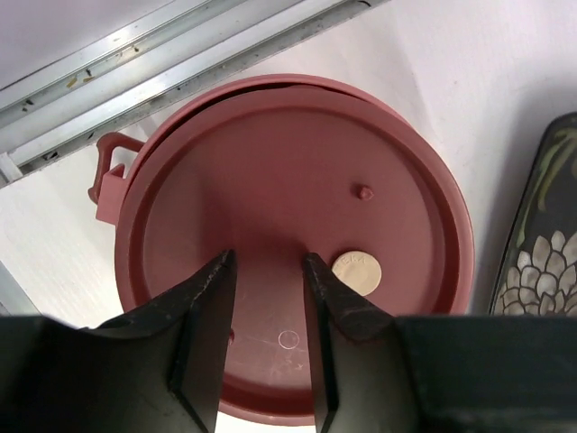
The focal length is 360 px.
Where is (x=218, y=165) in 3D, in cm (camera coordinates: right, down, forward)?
(-2.4, -2.1, 13.7)

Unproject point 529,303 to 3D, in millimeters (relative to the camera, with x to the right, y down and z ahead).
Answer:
(161, 54, 227)

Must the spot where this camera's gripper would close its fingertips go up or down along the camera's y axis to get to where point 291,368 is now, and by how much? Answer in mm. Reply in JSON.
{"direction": "down", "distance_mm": 52}

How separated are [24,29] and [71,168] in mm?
94

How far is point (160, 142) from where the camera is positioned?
0.134 metres

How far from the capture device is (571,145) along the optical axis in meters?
0.188

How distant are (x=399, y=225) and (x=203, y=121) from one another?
0.088 m

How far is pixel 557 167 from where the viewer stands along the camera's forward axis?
0.194 meters

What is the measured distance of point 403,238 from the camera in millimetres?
147

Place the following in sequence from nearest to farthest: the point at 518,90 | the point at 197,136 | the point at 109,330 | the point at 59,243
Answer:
the point at 109,330
the point at 197,136
the point at 518,90
the point at 59,243

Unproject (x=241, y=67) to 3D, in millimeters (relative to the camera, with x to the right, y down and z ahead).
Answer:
(-24, -89, 207)

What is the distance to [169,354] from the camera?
6.6 centimetres

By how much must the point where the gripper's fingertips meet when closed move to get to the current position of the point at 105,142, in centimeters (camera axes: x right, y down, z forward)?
(-7.9, -5.4, 1.8)

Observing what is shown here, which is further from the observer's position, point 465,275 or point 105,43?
point 105,43

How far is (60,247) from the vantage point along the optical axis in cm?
21.9

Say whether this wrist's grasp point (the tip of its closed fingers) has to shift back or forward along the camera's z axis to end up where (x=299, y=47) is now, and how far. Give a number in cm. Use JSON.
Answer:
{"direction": "forward", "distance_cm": 3.7}

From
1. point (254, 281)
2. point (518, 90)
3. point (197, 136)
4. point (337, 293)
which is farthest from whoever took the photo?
point (518, 90)

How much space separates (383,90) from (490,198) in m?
0.095

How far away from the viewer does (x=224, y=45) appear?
204mm

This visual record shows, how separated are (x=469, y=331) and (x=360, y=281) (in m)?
0.120

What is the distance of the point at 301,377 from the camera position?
16.5cm

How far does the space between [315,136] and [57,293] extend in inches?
7.95

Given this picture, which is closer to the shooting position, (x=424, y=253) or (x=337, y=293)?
(x=337, y=293)

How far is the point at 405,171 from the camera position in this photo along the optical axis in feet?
0.455

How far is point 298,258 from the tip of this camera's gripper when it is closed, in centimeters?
1.3

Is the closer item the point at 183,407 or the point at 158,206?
the point at 183,407

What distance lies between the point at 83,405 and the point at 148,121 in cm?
17.9
